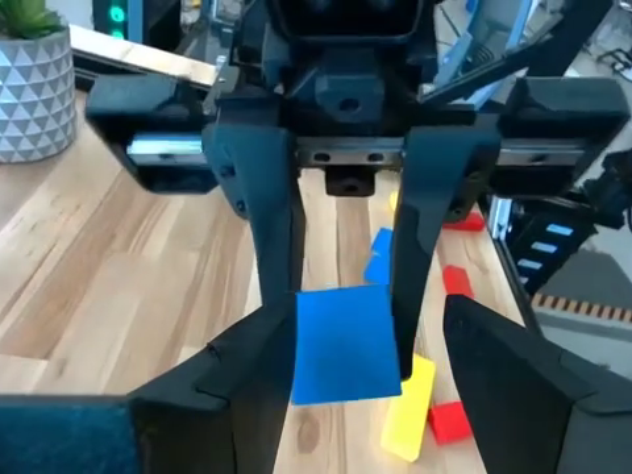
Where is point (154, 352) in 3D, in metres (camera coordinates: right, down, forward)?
(-0.130, 0.093, 0.350)

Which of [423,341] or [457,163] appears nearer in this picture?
[457,163]

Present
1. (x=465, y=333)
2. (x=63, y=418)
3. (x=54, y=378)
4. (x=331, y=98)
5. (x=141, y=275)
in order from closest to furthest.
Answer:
(x=63, y=418) → (x=465, y=333) → (x=331, y=98) → (x=54, y=378) → (x=141, y=275)

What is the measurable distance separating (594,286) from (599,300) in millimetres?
106

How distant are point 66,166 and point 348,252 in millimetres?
323

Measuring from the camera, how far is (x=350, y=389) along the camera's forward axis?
0.113 meters

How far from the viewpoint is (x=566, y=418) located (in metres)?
0.059

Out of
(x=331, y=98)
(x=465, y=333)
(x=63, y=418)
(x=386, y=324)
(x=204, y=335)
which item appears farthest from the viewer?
(x=204, y=335)

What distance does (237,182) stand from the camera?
0.155m

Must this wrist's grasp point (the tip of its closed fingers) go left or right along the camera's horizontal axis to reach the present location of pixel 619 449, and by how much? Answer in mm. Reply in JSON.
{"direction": "right", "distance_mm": 21}

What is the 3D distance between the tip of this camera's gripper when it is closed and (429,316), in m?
0.368

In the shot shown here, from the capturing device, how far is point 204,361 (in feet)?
0.229

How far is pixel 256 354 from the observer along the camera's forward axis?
0.072 meters

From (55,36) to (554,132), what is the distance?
0.452 metres

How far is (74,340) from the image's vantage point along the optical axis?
340 millimetres

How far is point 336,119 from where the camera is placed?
15.3cm

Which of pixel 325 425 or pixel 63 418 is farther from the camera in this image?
pixel 325 425

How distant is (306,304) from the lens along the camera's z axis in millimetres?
121

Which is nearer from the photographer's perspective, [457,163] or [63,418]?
[63,418]

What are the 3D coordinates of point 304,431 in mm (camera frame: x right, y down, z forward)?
(-8, 153, 334)

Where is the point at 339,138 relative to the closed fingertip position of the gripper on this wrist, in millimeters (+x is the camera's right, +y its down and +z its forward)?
(-7, -57, 54)

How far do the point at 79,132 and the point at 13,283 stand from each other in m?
0.233

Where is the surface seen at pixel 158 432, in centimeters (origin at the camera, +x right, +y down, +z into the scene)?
(-1.3, 1.7, 3.7)

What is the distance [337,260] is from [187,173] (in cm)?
31.2

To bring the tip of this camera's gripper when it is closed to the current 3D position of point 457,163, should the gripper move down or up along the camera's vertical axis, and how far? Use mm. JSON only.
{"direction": "up", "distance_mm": 46}

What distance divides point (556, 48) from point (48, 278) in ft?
2.000

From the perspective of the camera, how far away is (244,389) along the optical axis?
0.062 m
